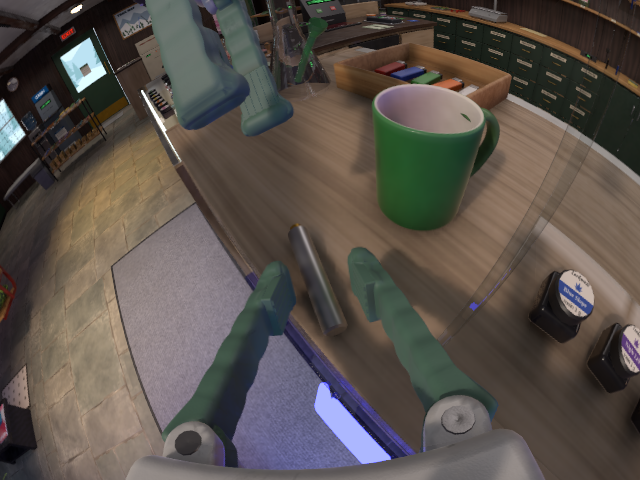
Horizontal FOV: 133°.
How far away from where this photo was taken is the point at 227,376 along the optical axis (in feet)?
0.300

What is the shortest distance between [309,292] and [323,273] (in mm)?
17

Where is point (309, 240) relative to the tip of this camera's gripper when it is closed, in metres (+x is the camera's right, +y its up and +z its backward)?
(-0.009, 0.024, -0.036)

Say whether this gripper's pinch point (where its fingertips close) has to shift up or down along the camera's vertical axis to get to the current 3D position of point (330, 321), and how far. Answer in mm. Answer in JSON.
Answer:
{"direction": "down", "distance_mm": 27}

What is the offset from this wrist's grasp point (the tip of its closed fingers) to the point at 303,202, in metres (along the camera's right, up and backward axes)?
(-0.016, 0.060, -0.082)

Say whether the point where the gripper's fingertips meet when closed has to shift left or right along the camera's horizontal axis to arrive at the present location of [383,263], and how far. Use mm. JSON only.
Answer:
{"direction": "right", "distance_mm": 48}

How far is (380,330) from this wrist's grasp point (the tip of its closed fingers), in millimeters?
54

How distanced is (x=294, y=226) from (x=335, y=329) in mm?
92

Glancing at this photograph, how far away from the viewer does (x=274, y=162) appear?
303 millimetres

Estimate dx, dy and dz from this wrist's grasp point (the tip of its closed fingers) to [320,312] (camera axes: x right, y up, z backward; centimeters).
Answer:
(0.0, -2.2, 0.1)

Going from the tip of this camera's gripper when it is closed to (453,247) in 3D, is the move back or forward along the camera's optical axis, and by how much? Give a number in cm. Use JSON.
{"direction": "forward", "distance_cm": 2.8}

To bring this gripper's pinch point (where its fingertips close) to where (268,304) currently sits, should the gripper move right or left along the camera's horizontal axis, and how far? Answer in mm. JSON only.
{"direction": "left", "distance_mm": 27}

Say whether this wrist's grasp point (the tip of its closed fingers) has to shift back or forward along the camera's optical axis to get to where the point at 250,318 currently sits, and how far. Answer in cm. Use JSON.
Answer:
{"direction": "back", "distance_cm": 5.0}

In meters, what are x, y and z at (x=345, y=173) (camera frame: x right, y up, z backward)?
(0.026, 0.067, -0.273)

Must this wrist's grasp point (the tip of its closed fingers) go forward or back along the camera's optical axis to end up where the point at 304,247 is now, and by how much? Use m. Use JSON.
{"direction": "forward", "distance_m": 0.030}

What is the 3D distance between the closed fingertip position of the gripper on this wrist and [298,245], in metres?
0.042

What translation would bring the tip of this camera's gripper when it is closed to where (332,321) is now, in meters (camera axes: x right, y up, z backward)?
(0.007, -0.027, 0.007)

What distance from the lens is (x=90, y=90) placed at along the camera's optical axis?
12.167 ft

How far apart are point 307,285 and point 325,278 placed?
0.013 metres

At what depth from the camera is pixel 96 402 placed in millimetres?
1081
